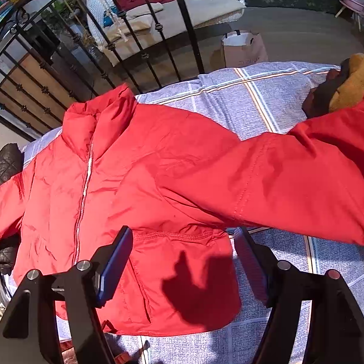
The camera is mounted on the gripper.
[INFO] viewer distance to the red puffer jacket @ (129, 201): 0.256 m
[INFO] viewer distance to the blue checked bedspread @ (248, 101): 0.354 m
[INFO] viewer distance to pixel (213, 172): 0.205 m
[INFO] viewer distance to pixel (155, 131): 0.345 m
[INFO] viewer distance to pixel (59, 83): 0.731 m
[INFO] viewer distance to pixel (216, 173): 0.202 m
